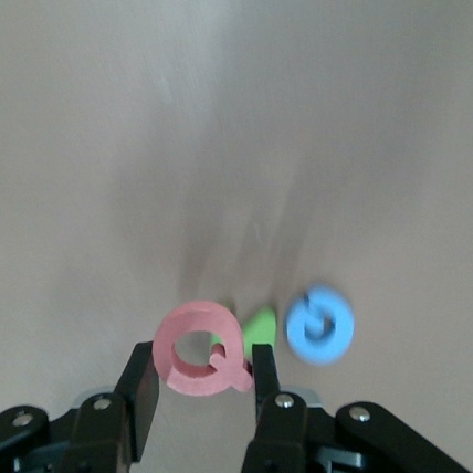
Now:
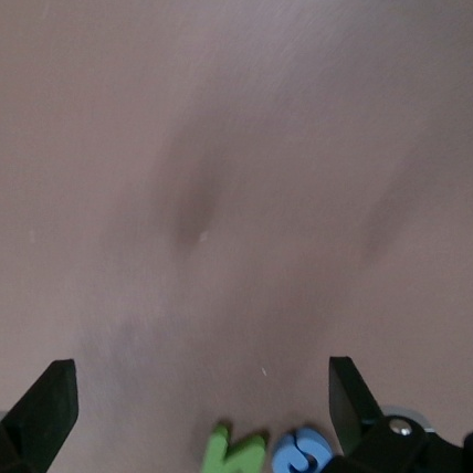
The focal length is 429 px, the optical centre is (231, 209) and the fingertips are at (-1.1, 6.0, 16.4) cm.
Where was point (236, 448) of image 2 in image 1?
[244, 328]
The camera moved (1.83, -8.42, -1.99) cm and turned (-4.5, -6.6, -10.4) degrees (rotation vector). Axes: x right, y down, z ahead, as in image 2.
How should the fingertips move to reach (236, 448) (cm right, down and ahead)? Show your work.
Same point in image 1: (244, 328)
Lens distortion: small
Corrected for the turn = (244, 328) rotated by (4.5, 6.6, 10.4) degrees = (274, 298)
Parallax in y = 298 − 448 = -150 px
Pixels from centre = 298 − 209 = 89 px
Depth = (focal length × move down − pixels from centre × move ahead) / parallax = (429 × (-8.42) − 89 × (-1.99)) / (-150) = (-3612.18 − (-177.11)) / (-150) = -3435.07 / (-150) = 22.9 cm
Right of the camera = (x − centre x) × depth / focal length = (236 − 231) × 22.9 / 429 = 0.3 cm
Down from the camera = (y − centre y) × depth / focal length = (448 − 209) × 22.9 / 429 = 12.8 cm
Offset = (right, down, depth) − fingertips = (0.3, 12.8, 22.9) − (-1.1, 6.0, 16.4) = (1.4, 6.8, 6.5) cm
Would the fingertips close on that exact spot? no
